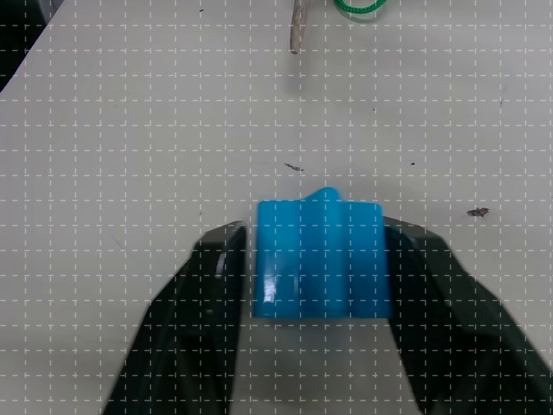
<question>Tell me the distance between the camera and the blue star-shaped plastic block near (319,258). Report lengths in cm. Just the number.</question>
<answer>7.9</answer>
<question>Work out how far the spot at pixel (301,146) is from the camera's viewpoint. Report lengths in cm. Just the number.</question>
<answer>11.3</answer>
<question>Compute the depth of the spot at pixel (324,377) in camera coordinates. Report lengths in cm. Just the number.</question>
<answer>8.4</answer>
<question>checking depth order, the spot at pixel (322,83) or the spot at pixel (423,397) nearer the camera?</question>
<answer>spot at pixel (423,397)</answer>
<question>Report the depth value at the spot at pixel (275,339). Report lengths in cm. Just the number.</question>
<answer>8.8</answer>
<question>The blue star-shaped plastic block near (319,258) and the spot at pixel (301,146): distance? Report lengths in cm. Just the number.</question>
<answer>4.6</answer>
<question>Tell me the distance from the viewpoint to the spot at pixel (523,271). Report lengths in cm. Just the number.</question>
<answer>10.1</answer>
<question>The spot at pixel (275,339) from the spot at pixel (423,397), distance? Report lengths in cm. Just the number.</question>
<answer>3.7</answer>
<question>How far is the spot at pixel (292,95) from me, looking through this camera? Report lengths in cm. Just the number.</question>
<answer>11.9</answer>
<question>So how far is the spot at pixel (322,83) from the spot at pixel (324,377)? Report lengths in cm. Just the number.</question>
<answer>9.5</answer>
